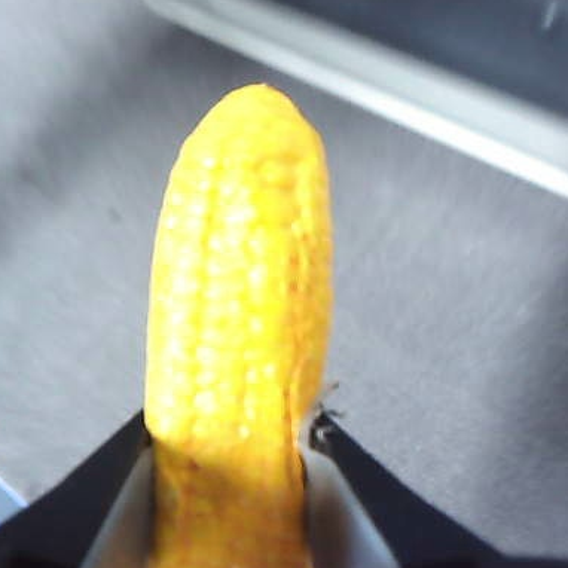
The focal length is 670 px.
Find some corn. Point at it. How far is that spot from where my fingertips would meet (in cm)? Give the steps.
Where the fingertips would meet: at (231, 427), depth ≈ 13.4 cm
Corn: at (241, 289), depth ≈ 11.3 cm
Forward = object depth - fingertip depth = 11.3 - 13.4 = -2.1 cm
Right of the fingertips ≈ 0.2 cm
Down from the fingertips ≈ -2.7 cm
Straight-line distance = sqrt(forward^2 + right^2 + down^2) = sqrt((-2.1)^2 + 0.2^2 + (-2.7)^2) = 3.4 cm
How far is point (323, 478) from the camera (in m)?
0.110
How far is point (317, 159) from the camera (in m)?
0.121
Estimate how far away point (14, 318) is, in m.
0.400
